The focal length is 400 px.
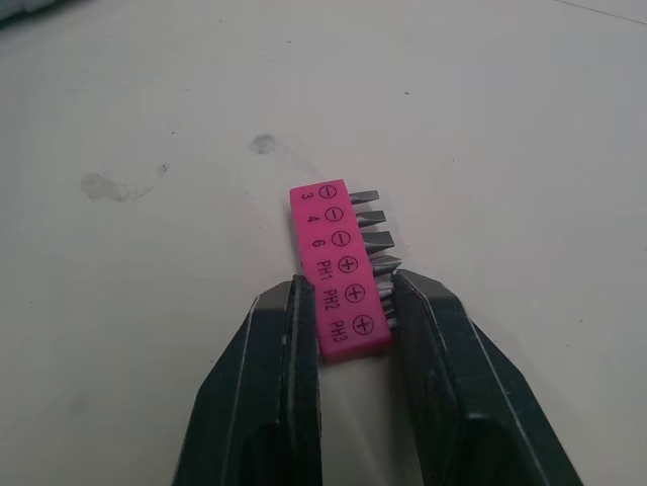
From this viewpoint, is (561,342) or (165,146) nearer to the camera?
(561,342)

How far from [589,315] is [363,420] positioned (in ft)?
0.204

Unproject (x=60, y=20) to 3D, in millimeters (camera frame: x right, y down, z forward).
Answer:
(-108, -92, 161)

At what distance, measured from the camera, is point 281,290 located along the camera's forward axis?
0.085 metres

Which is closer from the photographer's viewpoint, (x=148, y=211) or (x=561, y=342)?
(x=561, y=342)

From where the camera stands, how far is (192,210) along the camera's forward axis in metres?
0.117

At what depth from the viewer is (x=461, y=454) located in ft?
0.197

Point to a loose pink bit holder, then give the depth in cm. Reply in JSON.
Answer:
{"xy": [342, 269], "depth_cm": 9.6}

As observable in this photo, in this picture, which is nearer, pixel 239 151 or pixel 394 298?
pixel 394 298

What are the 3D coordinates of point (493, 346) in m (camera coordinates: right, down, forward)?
(0.028, 0.017, 0.067)

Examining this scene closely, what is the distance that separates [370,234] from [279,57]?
83 millimetres

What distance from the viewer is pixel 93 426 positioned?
0.285 ft

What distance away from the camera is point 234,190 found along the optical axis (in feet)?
0.391

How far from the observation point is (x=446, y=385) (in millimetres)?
62

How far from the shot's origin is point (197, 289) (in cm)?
10.5

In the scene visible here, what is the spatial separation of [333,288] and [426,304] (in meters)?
0.026

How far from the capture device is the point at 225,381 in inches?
2.47

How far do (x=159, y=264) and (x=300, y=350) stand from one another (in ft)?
0.194
